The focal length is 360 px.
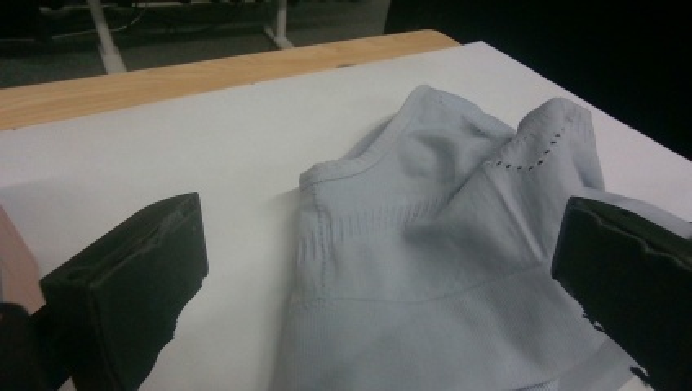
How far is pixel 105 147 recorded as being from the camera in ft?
0.907

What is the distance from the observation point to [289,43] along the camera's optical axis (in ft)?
5.712

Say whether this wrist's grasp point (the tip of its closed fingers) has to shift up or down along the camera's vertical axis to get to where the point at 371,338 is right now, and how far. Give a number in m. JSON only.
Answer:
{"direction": "down", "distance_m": 0.069}

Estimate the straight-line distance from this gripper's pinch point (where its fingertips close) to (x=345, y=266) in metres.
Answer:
0.113

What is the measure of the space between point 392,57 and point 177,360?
0.469 meters

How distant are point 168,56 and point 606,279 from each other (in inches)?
70.62

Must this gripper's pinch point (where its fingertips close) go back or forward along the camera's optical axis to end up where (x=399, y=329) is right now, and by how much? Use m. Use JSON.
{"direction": "forward", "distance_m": 0.081}

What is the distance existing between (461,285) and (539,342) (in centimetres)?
4.9

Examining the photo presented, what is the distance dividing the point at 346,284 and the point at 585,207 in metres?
0.154

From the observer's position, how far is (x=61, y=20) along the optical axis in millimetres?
1509

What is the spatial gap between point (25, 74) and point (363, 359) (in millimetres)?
1697

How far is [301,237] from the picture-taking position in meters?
0.233

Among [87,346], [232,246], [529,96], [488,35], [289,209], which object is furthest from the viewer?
[488,35]

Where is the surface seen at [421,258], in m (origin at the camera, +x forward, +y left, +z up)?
(0.225, -0.048, -0.039)

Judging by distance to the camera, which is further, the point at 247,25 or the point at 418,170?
the point at 247,25

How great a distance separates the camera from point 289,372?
7.25 inches

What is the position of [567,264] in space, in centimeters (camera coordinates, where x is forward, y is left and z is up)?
(8.1, -5.1, -1.6)

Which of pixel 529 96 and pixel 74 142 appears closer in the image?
pixel 74 142

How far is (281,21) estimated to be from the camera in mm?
1689

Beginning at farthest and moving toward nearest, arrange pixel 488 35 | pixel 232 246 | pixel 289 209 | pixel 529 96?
pixel 488 35
pixel 529 96
pixel 289 209
pixel 232 246

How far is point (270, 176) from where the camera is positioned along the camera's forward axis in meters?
0.285

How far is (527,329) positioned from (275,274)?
0.496ft

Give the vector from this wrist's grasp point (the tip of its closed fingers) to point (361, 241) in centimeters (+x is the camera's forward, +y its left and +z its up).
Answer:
(11.9, 0.0, -2.3)

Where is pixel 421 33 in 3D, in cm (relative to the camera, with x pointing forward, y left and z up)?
(60.6, -13.0, 28.0)

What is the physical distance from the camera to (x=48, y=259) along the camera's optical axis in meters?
0.207

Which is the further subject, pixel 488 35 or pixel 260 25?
pixel 260 25

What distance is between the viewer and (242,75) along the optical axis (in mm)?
420
